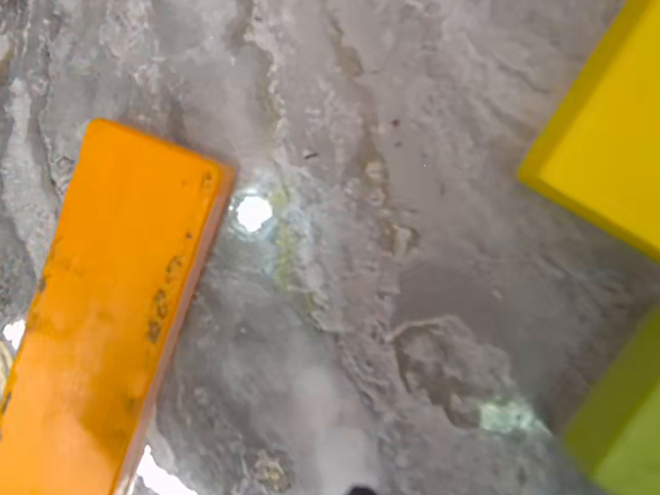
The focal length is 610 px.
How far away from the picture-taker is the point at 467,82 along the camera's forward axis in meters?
0.124

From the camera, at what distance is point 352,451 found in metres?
0.132

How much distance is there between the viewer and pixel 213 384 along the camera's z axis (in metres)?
0.130

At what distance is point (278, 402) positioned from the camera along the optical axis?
0.428 ft

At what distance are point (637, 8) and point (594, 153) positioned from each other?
2.3cm

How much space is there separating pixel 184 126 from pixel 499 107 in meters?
0.059

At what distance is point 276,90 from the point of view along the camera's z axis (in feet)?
0.403

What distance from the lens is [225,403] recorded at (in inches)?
5.15

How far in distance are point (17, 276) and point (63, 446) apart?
0.120 ft

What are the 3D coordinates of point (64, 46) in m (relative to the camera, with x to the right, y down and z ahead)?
(-0.057, -0.041, 0.121)

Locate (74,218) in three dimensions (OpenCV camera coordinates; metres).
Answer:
(-0.049, -0.005, 0.111)

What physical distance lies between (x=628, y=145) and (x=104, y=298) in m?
0.090

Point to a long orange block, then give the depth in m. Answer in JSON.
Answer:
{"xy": [100, 350], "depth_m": 0.114}

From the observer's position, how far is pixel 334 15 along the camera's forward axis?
0.399 ft

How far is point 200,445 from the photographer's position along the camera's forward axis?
0.432 ft
